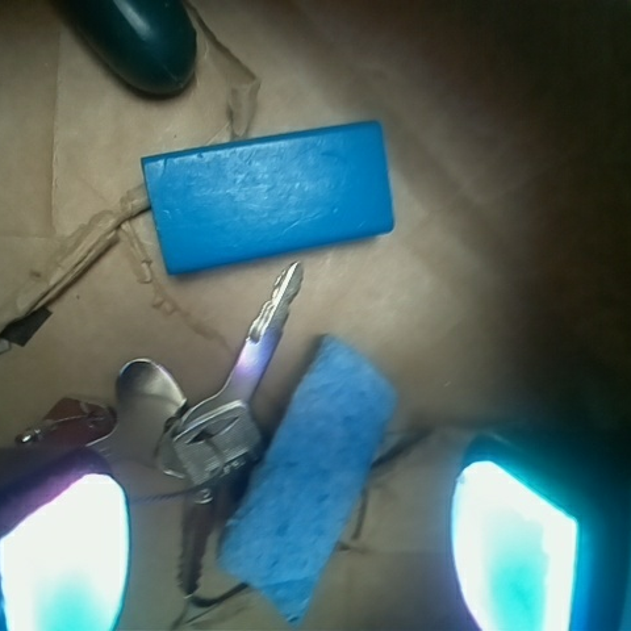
- Does a 0.52 inches opening suffice to grasp the blue sponge across its width? Reply YES or NO.
- NO
- What is the depth value of the darker blue block? A rough figure will do.
- 4 inches
